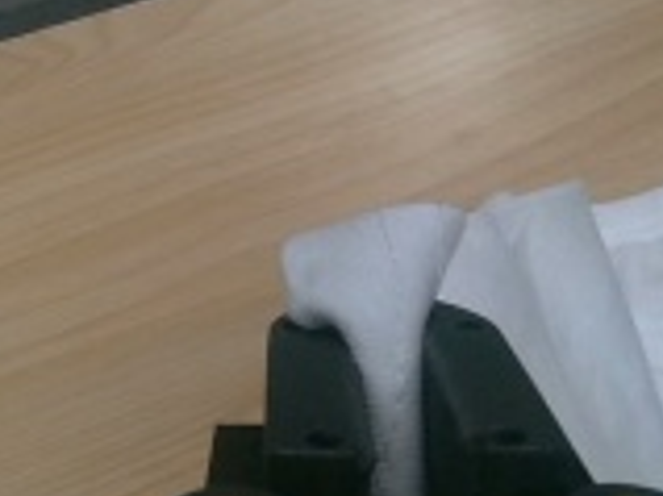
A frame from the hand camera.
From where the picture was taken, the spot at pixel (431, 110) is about 282mm away.
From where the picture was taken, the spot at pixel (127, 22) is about 312mm away.
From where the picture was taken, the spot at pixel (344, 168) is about 266mm away.
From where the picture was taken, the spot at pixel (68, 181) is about 264mm away.
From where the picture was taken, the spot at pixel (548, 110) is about 282mm away.
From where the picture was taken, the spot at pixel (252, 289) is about 237mm away.
